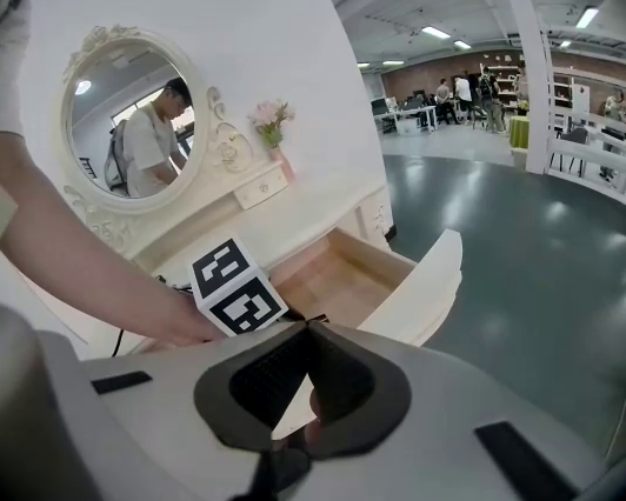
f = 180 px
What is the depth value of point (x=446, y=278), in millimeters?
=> 193
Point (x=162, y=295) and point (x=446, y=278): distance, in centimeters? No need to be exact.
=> 31
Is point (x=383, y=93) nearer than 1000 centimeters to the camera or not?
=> yep
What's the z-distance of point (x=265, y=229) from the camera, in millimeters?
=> 382
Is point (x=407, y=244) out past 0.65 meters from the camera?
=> yep
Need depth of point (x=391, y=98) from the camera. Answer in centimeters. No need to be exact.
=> 451
